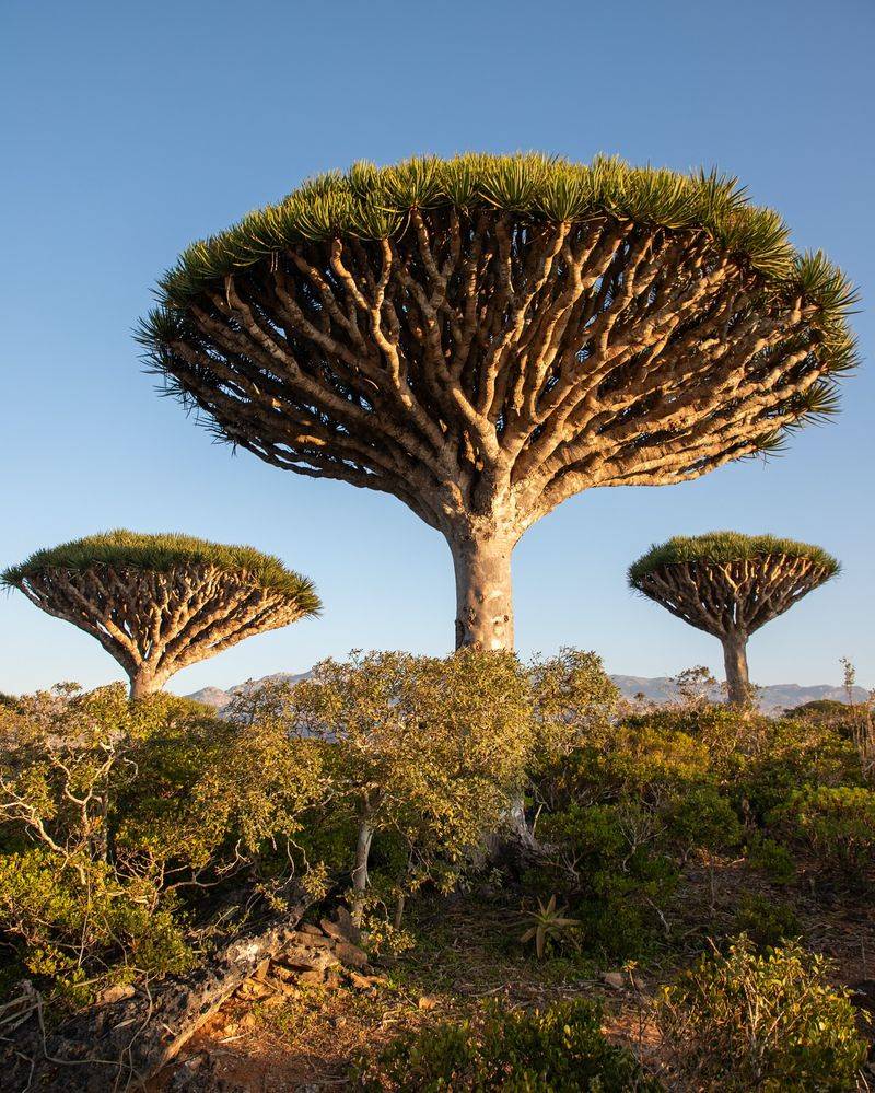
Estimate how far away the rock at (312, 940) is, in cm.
542.2
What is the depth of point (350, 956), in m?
5.469
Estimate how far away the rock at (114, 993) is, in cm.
446.1
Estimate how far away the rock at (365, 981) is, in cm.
520.3
